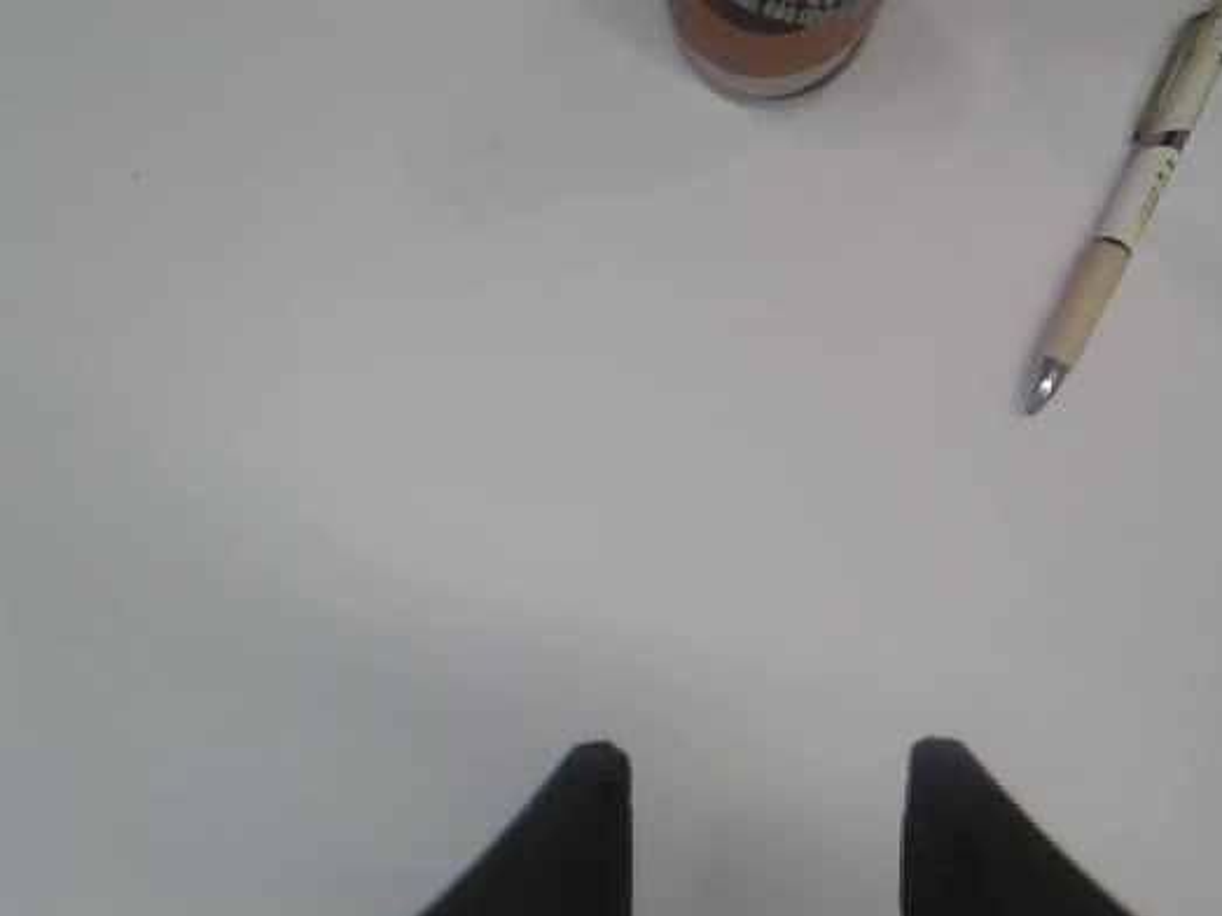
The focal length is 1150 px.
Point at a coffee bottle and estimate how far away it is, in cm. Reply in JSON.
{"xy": [776, 36], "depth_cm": 28.5}
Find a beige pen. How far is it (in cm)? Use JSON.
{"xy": [1132, 206], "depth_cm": 33.5}
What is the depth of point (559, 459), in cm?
31.0
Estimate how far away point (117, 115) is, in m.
0.30
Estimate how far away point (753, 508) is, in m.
0.32
